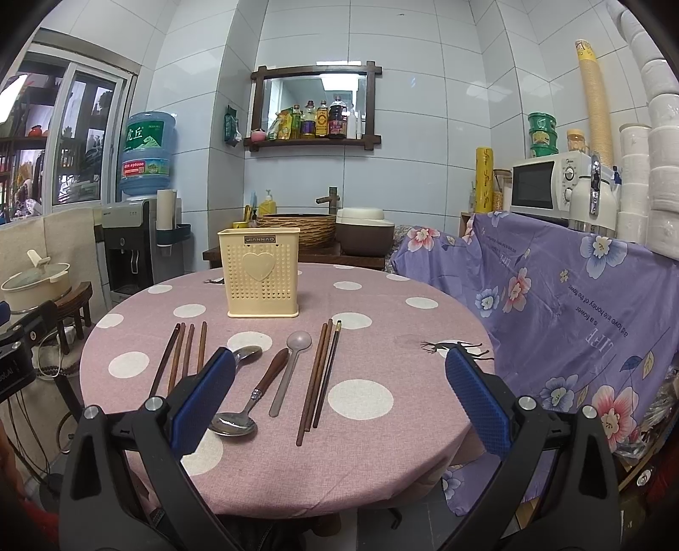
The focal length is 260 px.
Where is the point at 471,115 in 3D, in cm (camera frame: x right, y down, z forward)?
(80.8, -97.7, 123.4)

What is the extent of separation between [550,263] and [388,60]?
4.710 feet

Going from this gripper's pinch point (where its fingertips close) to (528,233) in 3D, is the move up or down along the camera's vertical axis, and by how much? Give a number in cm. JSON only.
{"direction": "up", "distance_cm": 18.2}

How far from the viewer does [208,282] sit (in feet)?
2.110

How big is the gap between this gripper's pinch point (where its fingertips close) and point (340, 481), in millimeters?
134

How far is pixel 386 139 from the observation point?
4.351ft

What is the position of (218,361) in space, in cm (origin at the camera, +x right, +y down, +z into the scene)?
(-4.8, 3.5, 9.2)

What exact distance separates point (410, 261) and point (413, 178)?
2.129 feet

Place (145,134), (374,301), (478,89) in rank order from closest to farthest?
(374,301)
(145,134)
(478,89)

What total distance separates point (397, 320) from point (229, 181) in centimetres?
120.1

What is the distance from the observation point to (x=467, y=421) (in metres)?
0.219

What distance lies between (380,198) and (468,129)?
28.87 inches

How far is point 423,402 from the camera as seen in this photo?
257mm

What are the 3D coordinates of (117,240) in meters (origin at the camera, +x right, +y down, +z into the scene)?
(-0.989, -0.149, 0.842)

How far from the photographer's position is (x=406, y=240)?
1.040 m

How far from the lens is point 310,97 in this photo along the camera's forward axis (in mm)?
1286

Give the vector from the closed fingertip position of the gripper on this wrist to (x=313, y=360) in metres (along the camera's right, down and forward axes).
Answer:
(-0.036, 0.081, 0.210)

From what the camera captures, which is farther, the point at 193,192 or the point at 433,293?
the point at 193,192

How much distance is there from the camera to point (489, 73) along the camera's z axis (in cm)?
107.9

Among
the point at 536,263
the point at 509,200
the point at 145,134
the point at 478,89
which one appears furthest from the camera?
the point at 478,89

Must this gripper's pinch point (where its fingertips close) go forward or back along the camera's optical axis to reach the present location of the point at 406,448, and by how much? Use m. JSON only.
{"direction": "forward", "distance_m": 0.065}

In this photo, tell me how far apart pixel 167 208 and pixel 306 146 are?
0.847 m

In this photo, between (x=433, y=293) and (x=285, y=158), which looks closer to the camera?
(x=433, y=293)

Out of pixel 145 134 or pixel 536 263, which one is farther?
pixel 145 134

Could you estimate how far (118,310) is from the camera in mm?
417

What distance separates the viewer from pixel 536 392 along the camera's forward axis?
0.499 metres

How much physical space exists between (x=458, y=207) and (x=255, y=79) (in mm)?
1490
